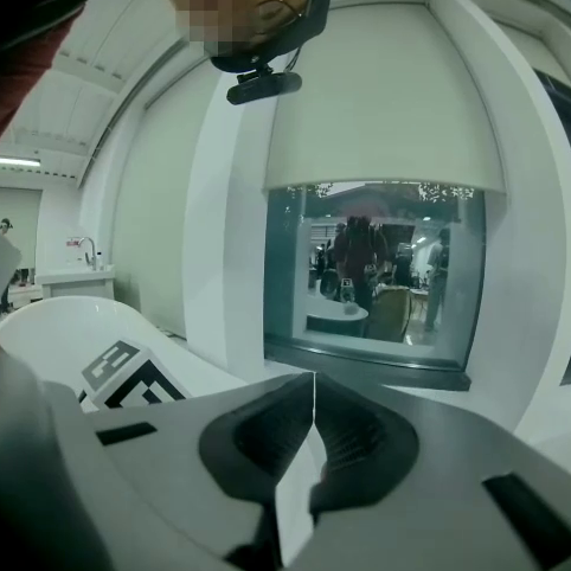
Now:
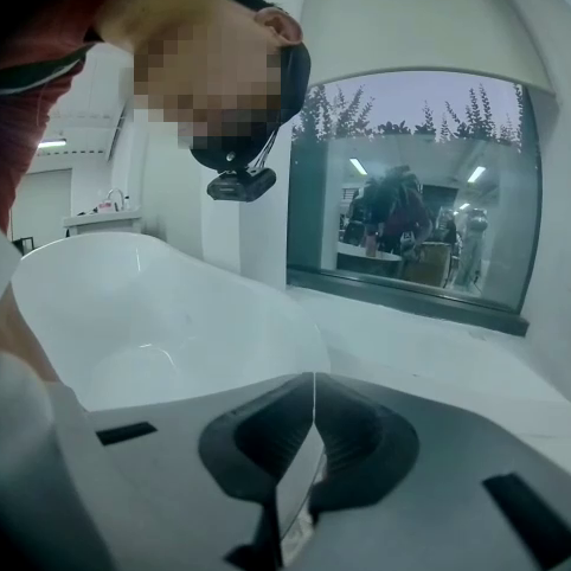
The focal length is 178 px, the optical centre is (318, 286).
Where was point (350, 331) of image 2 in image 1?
hidden
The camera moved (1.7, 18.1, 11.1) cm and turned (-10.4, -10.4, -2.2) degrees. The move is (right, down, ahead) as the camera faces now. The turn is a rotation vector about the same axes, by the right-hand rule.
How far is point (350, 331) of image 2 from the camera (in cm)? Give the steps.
Same point in image 1: hidden, so can't triangulate
Depth by eye ≈ 42.1 cm
